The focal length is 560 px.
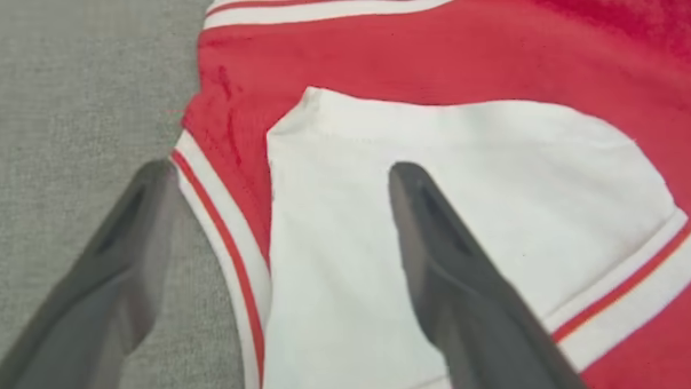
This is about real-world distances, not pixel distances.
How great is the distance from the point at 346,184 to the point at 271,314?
54mm

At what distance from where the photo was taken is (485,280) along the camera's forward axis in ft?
0.268

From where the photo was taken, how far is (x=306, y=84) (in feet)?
0.791

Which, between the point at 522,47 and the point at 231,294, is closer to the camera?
the point at 231,294

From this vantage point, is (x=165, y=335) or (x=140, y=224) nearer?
(x=140, y=224)

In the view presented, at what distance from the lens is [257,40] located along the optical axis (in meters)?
0.253

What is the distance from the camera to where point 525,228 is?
0.678 feet

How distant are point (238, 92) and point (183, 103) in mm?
26

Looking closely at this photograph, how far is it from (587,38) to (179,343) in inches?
8.42

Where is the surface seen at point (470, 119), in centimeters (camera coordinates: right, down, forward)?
(5.1, -3.1, 22.8)

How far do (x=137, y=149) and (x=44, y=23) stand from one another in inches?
3.84

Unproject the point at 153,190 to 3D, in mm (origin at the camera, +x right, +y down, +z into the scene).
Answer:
(-33, -1, 97)

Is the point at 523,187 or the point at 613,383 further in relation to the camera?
the point at 523,187

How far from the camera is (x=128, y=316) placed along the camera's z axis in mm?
82

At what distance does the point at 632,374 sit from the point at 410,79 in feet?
0.442

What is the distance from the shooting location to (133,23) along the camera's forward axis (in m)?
0.263

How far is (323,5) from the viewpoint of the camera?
26.7 cm

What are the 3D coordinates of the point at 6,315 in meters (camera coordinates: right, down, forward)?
(-0.118, 0.042, 0.192)

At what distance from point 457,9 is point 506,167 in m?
0.092

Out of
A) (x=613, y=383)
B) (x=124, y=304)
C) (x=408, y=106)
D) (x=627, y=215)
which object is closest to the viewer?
(x=124, y=304)

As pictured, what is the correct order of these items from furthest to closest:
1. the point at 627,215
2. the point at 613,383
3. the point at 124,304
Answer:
1. the point at 627,215
2. the point at 613,383
3. the point at 124,304

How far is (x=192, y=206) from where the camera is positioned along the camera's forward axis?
0.686 ft

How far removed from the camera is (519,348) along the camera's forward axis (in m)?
0.073
